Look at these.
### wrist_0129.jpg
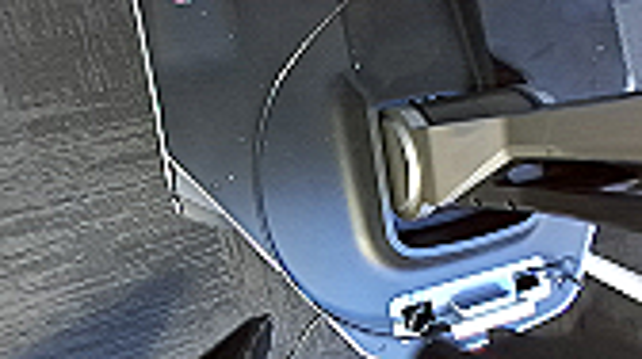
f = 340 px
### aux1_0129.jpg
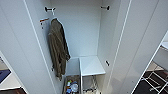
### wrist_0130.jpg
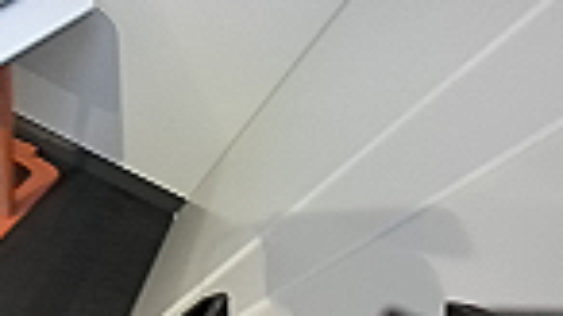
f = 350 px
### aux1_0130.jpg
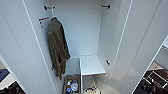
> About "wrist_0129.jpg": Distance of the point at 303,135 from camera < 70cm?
yep
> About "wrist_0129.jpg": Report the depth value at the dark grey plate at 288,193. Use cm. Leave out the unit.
39.0
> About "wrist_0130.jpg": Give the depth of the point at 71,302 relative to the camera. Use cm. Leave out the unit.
91.8
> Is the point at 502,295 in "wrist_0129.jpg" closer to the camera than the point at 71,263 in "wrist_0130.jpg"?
yep
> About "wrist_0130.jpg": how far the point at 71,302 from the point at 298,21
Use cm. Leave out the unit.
94.5
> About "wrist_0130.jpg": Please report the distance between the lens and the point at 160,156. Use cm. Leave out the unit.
110.4
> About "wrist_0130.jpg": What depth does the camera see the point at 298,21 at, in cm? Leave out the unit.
79.6
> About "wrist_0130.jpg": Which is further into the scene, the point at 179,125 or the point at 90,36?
point at 179,125
